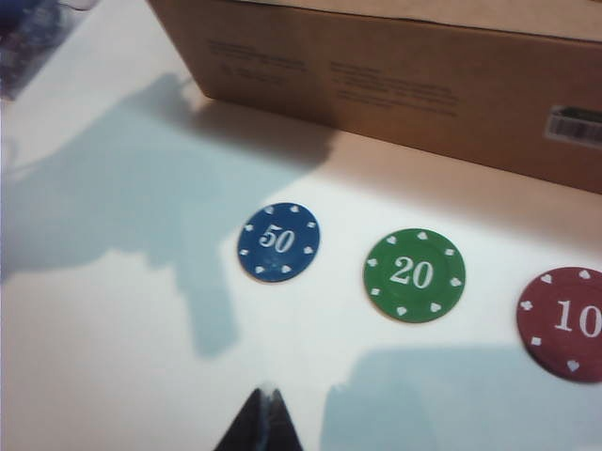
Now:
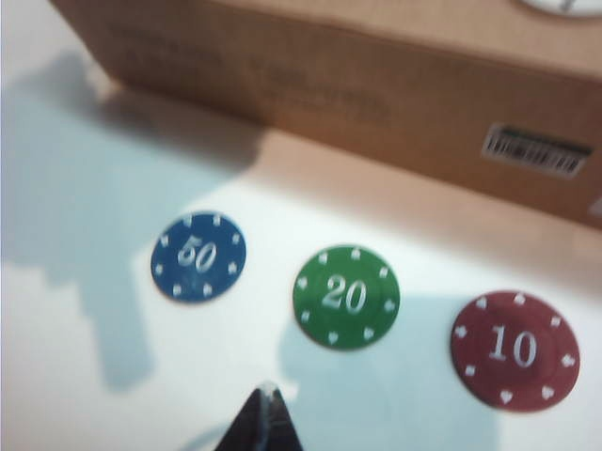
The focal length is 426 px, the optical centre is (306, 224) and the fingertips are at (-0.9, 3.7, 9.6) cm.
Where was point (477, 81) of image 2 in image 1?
[537, 63]
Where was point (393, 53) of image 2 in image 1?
[462, 42]
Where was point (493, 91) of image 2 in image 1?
[552, 72]
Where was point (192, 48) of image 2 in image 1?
[279, 57]
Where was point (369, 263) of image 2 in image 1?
[435, 245]
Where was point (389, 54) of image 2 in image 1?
[458, 44]
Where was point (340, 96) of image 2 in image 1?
[410, 91]
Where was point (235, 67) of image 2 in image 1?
[315, 71]
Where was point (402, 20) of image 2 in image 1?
[470, 12]
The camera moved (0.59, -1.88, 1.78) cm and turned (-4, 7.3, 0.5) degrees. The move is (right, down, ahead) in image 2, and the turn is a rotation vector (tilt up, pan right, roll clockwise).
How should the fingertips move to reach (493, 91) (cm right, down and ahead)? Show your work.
Same point in image 1: (552, 72)
Lens distortion: small
With the camera's turn undone = (552, 72) rotated by (4, -7.3, -0.5) degrees = (488, 46)
Parallax in y = 46 − 91 = -45 px
Pixels from centre = 46 − 224 = -178 px
Depth = (focal length × move down − pixels from centre × move ahead) ÷ parallax = (426 × (-1.88) − (-178) × 1.78) ÷ (-45) = (-800.88 − (-316.84)) ÷ (-45) = -484.04 ÷ (-45) = 10.8 cm
Right of the camera = (x − centre x) × depth ÷ focal length = (493 − 306) × 10.8 ÷ 426 = 4.7 cm
Down from the camera = (y − centre y) × depth ÷ focal length = (91 − 224) × 10.8 ÷ 426 = -3.4 cm
From the fingertips = (right, down, depth) − fingertips = (4.7, -3.4, 10.8) − (-0.9, 3.7, 9.6) = (5.6, -7.1, 1.2) cm
Between the fingers? no
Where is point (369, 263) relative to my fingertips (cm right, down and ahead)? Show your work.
Same point in image 1: (435, 245)
Lens distortion: small
With the camera's turn undone = (435, 245) rotated by (4, -7.3, -0.5) degrees = (378, 214)
Parallax in y = 214 − 263 = -49 px
Pixels from centre = 214 − 224 = -10 px
Depth = (focal length × move down − pixels from centre × move ahead) ÷ parallax = (426 × (-1.88) − (-10) × 1.78) ÷ (-49) = (-800.88 − (-17.8)) ÷ (-49) = -783.08 ÷ (-49) = 16.0 cm
Right of the camera = (x − centre x) × depth ÷ focal length = (369 − 306) × 16.0 ÷ 426 = 2.4 cm
Down from the camera = (y − centre y) × depth ÷ focal length = (263 − 224) × 16.0 ÷ 426 = 1.5 cm
From the fingertips = (right, down, depth) − fingertips = (2.4, 1.5, 16.0) − (-0.9, 3.7, 9.6) = (3.3, -2.2, 6.4) cm
Between the fingers? no
